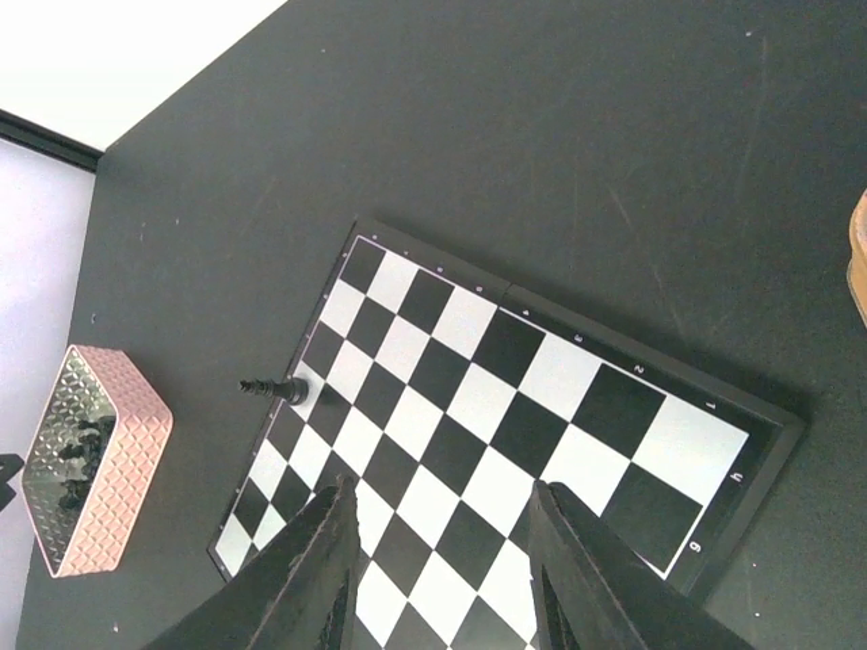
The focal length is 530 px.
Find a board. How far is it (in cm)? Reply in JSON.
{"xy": [462, 389], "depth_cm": 28.2}
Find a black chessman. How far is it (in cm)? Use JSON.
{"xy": [293, 389], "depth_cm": 35.3}
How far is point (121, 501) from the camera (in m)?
0.48
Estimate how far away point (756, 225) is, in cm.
22.5
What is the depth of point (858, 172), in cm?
20.7
